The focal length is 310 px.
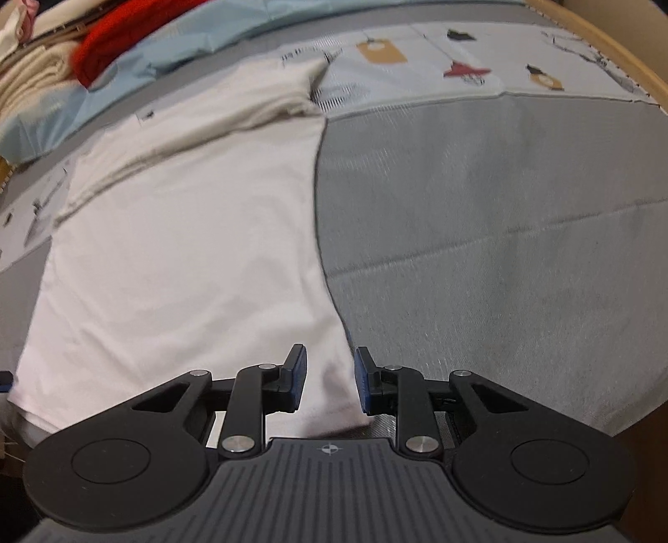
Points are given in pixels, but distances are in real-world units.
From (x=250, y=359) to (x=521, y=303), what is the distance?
200 millimetres

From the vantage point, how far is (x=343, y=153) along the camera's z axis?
294 millimetres

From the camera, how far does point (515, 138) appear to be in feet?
0.864

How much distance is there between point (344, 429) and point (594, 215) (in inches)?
11.13

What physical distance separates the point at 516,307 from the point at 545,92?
336 mm

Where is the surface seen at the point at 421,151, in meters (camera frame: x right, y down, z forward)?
(0.087, -0.125, 0.276)

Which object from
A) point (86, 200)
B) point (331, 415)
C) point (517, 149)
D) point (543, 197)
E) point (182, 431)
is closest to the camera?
point (182, 431)

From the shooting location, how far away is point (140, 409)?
2.63 inches

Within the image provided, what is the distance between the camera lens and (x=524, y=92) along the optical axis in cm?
29.9

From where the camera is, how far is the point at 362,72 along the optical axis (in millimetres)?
369

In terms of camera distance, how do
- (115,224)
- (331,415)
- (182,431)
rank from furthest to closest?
1. (115,224)
2. (331,415)
3. (182,431)

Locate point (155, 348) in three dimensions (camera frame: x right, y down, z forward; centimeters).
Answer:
(-15.3, 5.9, 23.8)

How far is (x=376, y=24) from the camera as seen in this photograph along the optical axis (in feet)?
1.528

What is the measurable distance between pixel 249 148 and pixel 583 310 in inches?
14.28

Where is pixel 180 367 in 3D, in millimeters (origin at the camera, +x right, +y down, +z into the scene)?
(-122, 70, 226)

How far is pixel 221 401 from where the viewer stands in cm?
8.4

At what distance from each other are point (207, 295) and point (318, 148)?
18.3 cm

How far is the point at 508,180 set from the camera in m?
0.242

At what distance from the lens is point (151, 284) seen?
27.0cm

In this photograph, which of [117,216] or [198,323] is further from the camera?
[117,216]

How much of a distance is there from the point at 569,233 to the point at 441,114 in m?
0.189

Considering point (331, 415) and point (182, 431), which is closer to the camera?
point (182, 431)

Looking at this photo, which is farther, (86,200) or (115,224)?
(86,200)
